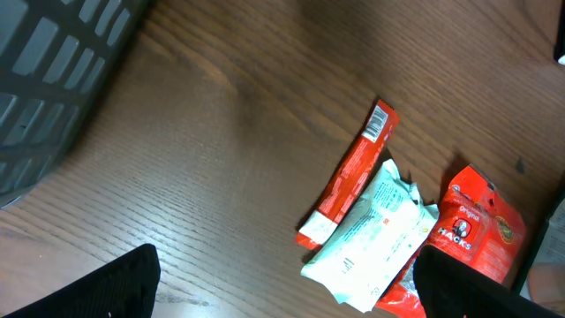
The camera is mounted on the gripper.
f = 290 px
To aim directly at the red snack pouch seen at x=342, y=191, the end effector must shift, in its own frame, down.
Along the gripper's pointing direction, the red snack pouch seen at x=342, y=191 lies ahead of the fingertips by 157 mm.
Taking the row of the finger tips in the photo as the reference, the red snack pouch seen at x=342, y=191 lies above it.
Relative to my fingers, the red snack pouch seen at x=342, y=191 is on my right.
